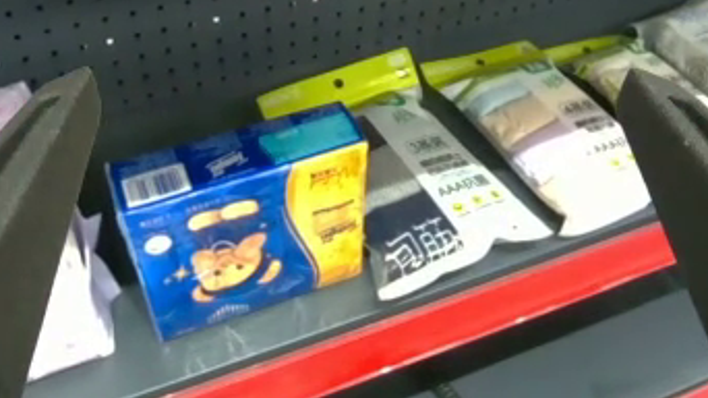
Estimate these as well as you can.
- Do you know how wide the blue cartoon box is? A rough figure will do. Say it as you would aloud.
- one hundred fifty-six millimetres
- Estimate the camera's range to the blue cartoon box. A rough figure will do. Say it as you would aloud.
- four hundred twenty millimetres
